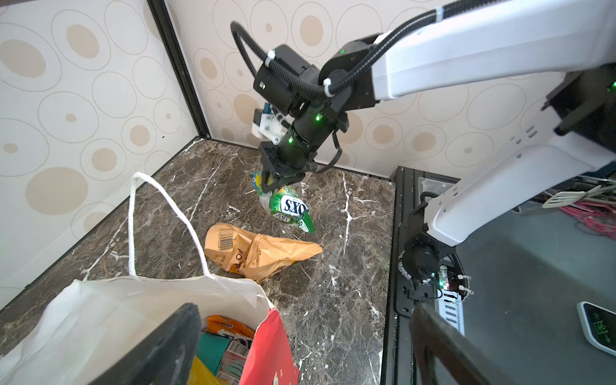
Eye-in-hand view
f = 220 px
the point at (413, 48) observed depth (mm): 207
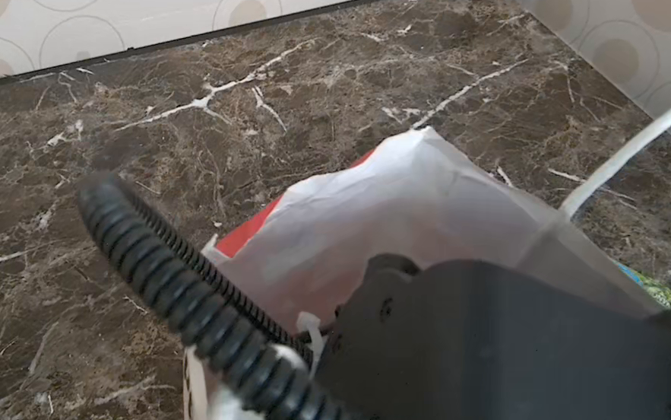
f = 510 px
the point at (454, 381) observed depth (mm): 104
